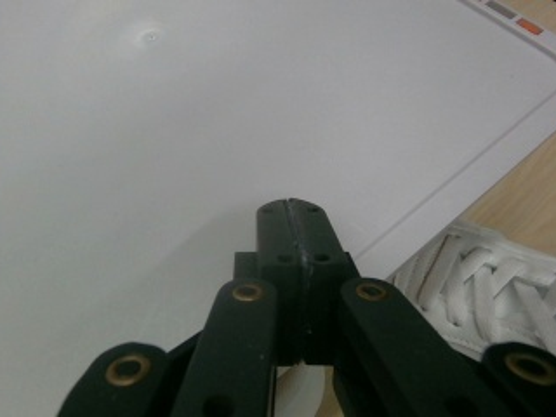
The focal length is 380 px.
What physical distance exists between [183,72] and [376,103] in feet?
0.248

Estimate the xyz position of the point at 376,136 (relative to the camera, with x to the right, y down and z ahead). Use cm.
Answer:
(3.4, -2.5, 13.4)

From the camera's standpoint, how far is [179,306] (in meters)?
0.108

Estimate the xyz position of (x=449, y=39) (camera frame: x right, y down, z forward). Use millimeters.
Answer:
(68, -68, 155)

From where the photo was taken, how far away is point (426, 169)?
128 millimetres

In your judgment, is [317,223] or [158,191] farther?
[158,191]

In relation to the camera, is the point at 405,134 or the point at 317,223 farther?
the point at 405,134

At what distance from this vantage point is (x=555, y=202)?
0.319 m

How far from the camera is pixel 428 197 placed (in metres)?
0.123

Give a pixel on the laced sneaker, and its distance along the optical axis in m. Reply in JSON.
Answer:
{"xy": [509, 287], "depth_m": 0.278}

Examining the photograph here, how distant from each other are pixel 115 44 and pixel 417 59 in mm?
123

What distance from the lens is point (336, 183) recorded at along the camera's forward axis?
0.126 meters

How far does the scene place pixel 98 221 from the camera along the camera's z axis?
0.119 m

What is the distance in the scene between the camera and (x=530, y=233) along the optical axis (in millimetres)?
306

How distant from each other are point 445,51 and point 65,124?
0.149 meters

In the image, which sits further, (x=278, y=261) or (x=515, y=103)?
(x=515, y=103)

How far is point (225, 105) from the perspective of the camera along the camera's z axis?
0.462 feet

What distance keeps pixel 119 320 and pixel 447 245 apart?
0.256 metres

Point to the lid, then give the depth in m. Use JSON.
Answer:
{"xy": [145, 131], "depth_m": 0.135}
